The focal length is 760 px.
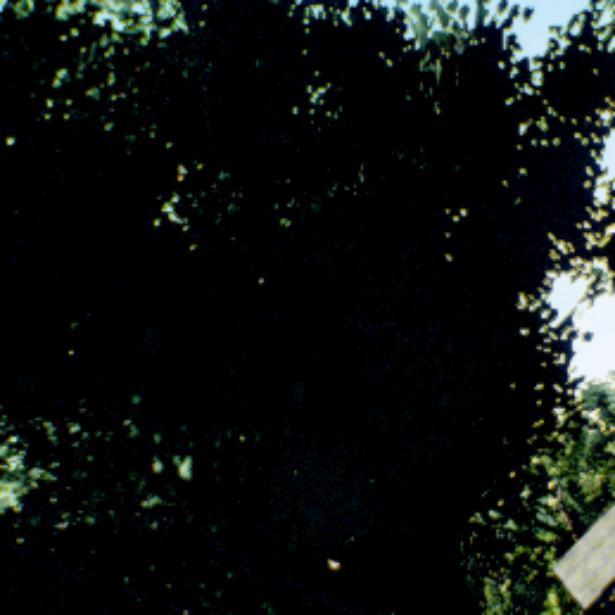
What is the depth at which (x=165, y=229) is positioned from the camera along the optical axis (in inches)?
547

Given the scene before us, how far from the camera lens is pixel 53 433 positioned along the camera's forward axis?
52.2ft

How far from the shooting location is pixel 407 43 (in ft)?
63.2

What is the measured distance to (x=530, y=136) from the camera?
72.0ft
